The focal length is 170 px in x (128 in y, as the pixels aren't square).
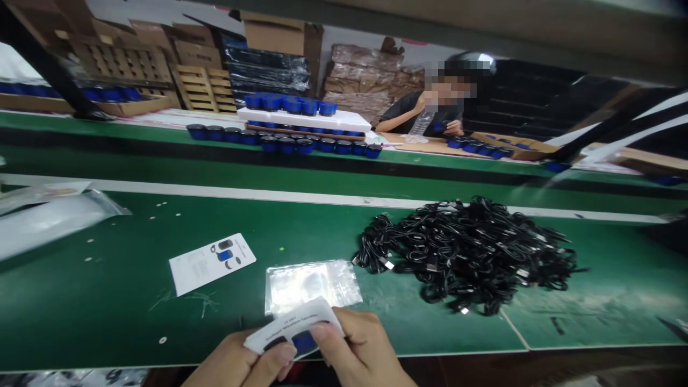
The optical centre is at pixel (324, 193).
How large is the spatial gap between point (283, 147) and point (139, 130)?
1.733 ft

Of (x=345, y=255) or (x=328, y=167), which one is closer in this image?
(x=345, y=255)

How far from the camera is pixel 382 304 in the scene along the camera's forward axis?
0.806 feet

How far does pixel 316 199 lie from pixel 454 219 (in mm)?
304

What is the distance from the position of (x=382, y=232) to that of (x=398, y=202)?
0.158 meters

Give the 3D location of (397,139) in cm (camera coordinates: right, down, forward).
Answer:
(38.7, -38.2, 89.5)

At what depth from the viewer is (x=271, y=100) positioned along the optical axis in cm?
63.9

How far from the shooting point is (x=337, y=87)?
100.21 inches

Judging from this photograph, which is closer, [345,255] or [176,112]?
[345,255]

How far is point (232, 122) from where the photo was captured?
0.757m

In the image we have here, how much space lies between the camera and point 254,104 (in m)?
0.624

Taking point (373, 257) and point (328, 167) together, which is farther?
point (328, 167)

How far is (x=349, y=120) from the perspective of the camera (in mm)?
690

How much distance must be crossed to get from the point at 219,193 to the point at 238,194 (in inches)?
1.39

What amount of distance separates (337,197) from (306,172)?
379 millimetres

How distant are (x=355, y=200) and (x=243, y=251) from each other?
0.907 ft

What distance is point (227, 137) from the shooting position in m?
0.637

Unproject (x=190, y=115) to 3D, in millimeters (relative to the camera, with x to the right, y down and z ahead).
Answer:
(-638, -486, 795)

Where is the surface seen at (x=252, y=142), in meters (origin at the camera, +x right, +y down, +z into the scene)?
(-0.277, -0.260, 0.647)

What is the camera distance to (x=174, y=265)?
0.832ft

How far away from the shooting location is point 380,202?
0.433 metres
